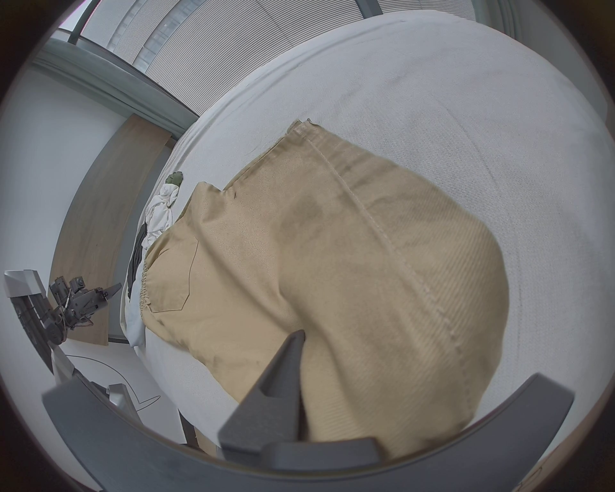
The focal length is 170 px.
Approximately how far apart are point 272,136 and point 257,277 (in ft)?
0.668

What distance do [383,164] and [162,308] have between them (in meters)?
0.327

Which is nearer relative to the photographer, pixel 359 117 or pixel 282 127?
pixel 359 117

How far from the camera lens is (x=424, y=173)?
3.83 inches

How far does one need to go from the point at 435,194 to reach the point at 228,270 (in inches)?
6.70

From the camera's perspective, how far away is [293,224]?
12.9 centimetres

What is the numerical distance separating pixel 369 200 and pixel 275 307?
94mm

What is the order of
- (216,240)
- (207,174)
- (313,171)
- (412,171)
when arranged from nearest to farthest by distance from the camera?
1. (412,171)
2. (313,171)
3. (216,240)
4. (207,174)

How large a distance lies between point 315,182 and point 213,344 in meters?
0.166

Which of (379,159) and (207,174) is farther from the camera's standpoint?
(207,174)

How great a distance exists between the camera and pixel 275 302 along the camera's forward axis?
0.368 feet

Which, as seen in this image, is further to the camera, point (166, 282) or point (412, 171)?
point (166, 282)

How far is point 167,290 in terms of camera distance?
195 mm

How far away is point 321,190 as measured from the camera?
12.2 cm

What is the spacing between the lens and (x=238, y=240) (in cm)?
15.0

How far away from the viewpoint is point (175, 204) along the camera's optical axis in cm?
39.2

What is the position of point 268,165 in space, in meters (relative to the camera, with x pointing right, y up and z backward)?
(-0.043, 0.092, -0.175)

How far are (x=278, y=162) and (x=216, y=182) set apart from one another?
168mm

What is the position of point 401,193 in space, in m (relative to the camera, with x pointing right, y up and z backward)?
(0.057, 0.032, -0.089)

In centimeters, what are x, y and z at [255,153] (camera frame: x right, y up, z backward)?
(-7.6, 13.9, -22.2)

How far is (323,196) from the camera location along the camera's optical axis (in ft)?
0.388

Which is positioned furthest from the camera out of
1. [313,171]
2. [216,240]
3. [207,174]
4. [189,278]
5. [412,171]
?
[207,174]

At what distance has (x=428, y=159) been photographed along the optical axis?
97mm
